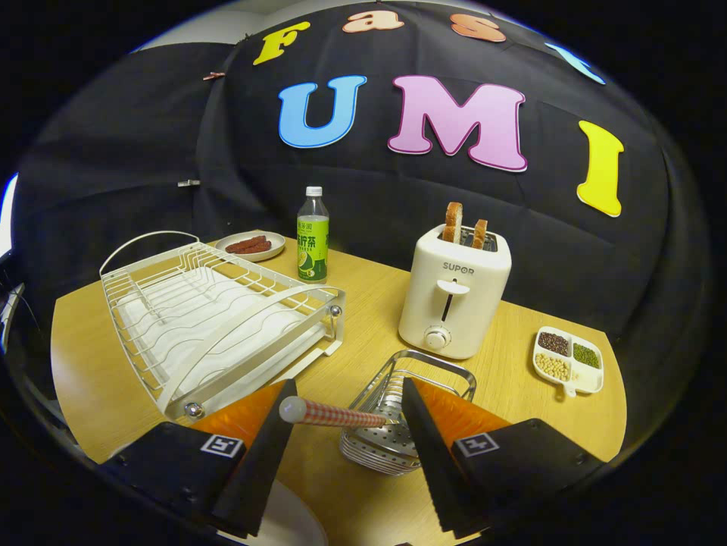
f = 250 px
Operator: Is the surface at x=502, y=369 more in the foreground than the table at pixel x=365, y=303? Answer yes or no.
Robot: yes
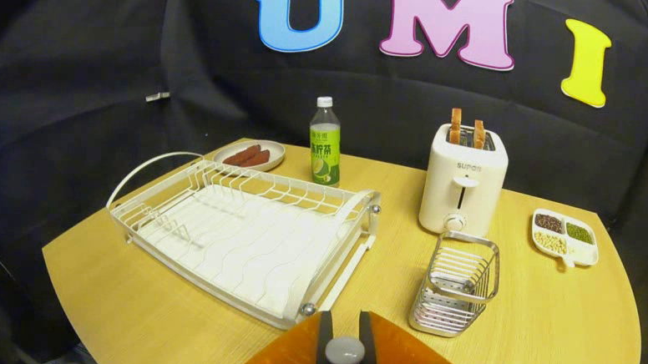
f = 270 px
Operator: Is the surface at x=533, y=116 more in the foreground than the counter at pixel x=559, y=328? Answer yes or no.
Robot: no
